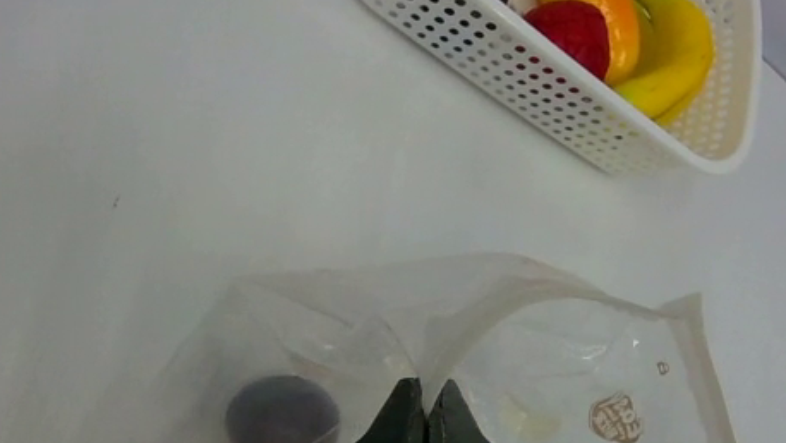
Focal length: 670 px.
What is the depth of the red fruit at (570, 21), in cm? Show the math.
Physical span ≈ 5.2 cm
Edge pixels: (548, 4), (610, 53)
Span in the image = √((610 − 548)² + (53 − 4)²) = 79 px
Depth = focal length × physical span ÷ span in the image = 670 × 5.2 ÷ 79 = 44.1 cm
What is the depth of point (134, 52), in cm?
32.8
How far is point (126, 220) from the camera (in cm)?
31.5
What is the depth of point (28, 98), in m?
0.30
